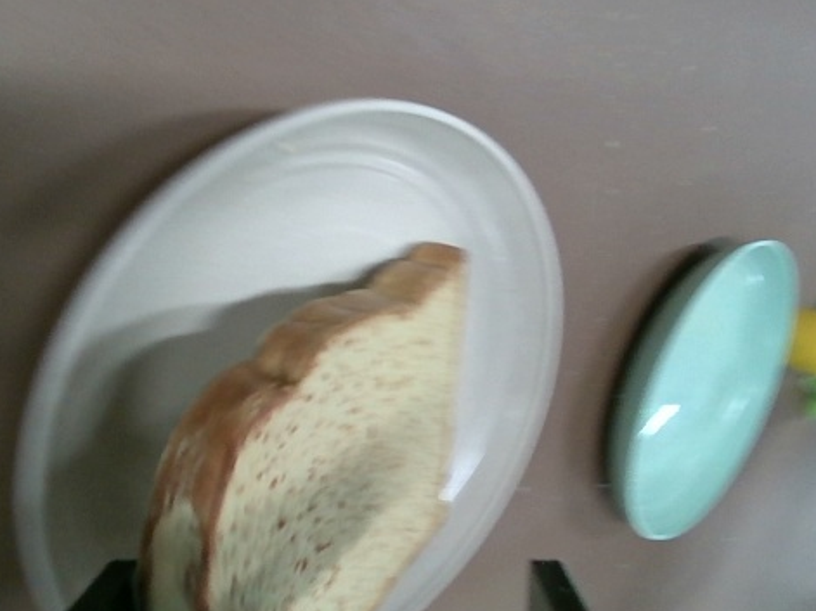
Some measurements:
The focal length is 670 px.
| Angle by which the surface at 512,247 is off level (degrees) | 41 |
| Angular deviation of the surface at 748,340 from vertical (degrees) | 66 |
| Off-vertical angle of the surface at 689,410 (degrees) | 88 |
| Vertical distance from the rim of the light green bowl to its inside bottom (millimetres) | 21 |
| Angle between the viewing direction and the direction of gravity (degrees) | 47 |
